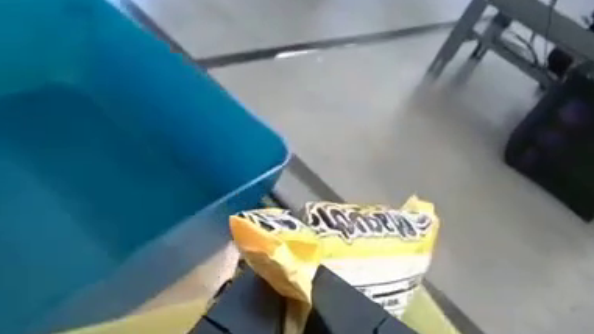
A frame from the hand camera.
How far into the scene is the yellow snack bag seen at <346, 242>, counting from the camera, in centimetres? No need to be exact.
That's 11 cm.
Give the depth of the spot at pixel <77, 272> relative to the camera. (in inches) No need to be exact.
It's roughly 9 in from the lens.
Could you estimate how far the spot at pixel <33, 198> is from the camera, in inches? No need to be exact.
The spot at pixel <33, 198> sits about 10 in away.
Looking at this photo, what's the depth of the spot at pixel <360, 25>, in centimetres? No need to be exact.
Depth: 308 cm.
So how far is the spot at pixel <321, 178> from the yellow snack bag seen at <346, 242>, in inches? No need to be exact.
The distance is about 68 in.
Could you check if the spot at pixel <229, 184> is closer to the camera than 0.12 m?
Nope
